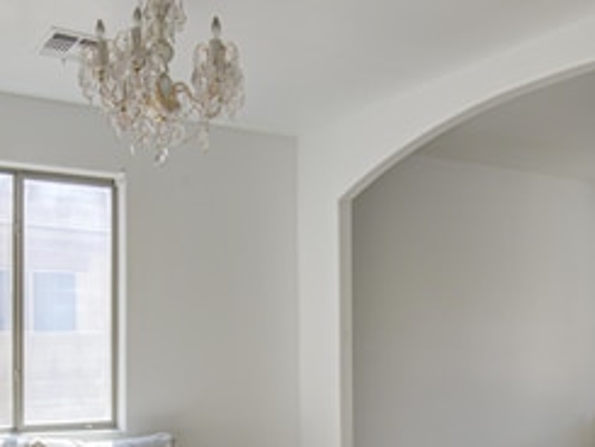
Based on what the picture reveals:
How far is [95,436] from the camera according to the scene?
12.7 feet

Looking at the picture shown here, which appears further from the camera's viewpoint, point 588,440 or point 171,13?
point 588,440

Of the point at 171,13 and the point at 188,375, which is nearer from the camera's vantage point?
the point at 171,13

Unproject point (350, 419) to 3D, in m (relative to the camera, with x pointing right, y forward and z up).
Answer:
(0.33, 4.60, -1.29)

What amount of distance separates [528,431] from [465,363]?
37.8 inches

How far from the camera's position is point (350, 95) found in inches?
174

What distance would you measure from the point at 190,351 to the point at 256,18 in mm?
2057

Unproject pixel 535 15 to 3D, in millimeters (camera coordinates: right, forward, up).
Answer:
(993, 3531, 882)

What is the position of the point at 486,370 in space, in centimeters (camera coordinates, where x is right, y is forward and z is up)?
(148, 601, -122)

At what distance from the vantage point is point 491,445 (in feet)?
19.5

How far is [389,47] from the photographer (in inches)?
148

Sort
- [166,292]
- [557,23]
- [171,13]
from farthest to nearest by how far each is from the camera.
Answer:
[166,292], [557,23], [171,13]

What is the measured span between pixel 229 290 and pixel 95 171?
1.17m

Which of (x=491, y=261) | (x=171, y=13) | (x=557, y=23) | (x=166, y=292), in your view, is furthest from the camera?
(x=491, y=261)

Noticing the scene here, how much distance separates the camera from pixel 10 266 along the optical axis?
383cm

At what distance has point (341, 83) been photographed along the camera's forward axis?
13.8 feet

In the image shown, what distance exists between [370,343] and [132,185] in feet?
7.09

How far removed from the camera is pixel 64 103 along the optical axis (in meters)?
4.06

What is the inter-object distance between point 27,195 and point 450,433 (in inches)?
146

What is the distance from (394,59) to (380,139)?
69cm

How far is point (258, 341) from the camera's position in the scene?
468 centimetres

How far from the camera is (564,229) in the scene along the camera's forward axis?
682cm

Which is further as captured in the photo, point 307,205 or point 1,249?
point 307,205
